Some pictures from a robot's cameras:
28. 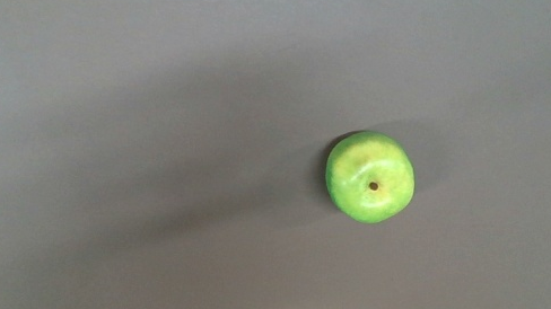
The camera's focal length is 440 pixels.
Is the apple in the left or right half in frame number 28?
right
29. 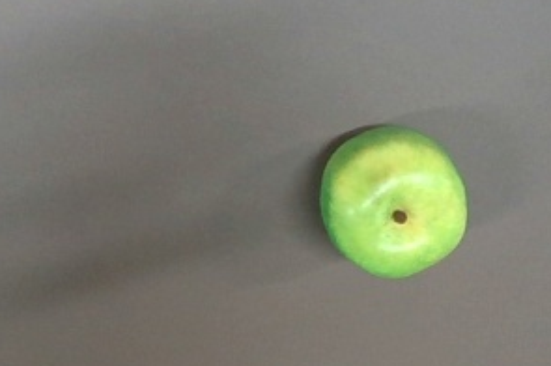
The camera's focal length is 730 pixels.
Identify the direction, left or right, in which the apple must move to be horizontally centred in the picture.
left
